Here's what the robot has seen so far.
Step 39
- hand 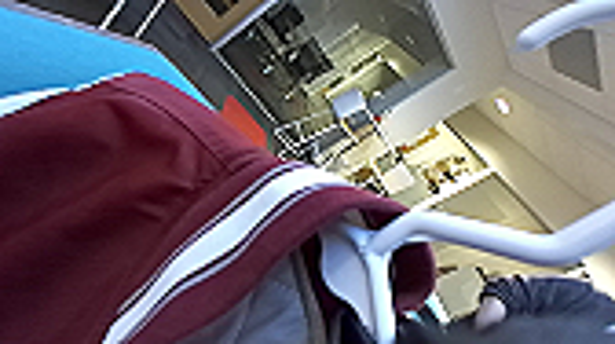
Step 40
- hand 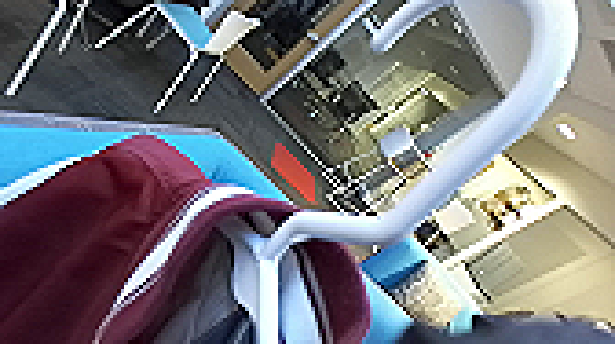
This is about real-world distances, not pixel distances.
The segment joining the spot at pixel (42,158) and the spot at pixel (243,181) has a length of 0.39 metres.
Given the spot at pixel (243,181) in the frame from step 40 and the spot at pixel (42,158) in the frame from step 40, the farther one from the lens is the spot at pixel (243,181) in the frame from step 40.
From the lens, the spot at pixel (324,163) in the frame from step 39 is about 3.65 metres away.
